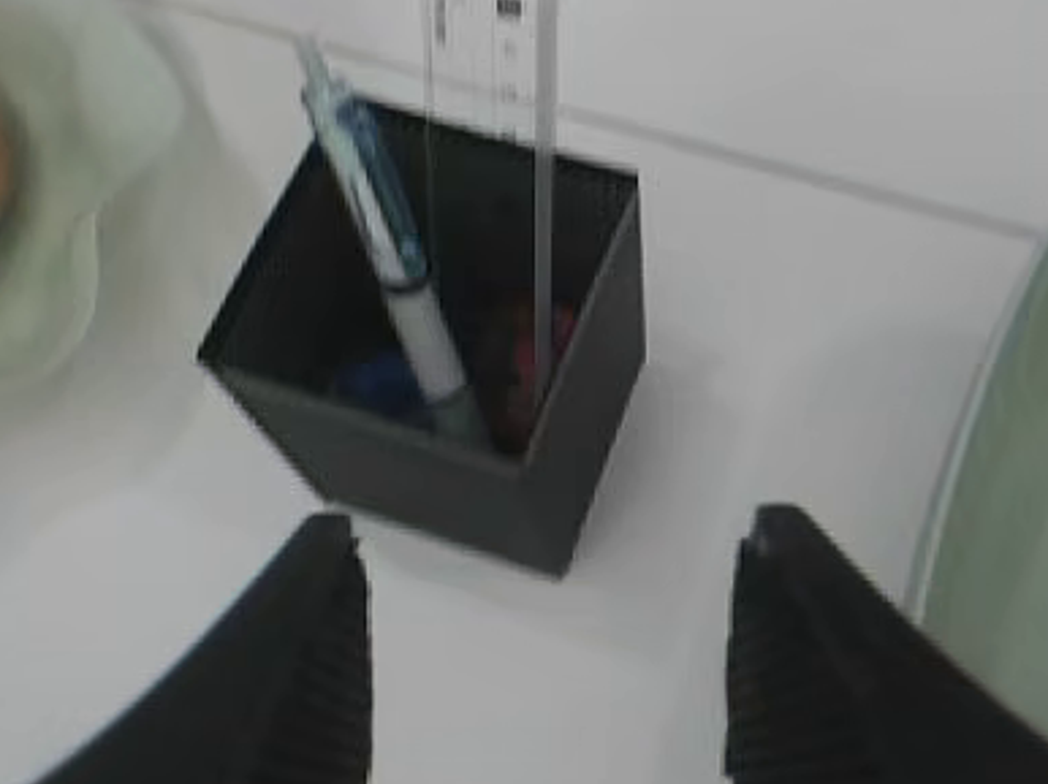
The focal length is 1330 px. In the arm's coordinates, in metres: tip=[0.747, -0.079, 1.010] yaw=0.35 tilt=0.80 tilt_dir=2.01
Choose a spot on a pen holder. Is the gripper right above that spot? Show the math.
Pen holder: pixel (300, 318)
Where the gripper would land: (611, 700)
Offset right in the image ≈ -0.068 m
Offset up in the image ≈ 0.082 m
Image right, in the arm's axes = (cos(yaw), sin(yaw)) = (cos(0.35), sin(0.35)) = (0.939, 0.343)
Image up, in the arm's axes = (-sin(yaw), cos(yaw)) = (-0.343, 0.939)
Move = offset right × image right + offset up × image up = -0.068 × (0.939, 0.343) + 0.082 × (-0.343, 0.939) = (-0.092, 0.054) m
Target = tip + move = (0.747, -0.079) + (-0.092, 0.054) = (0.655, -0.025) m
Distance to move = √((-0.092)² + 0.054²) = 0.107 m
Lined up (within 0.02 m)? 0.107 ≥ 0.02, so no
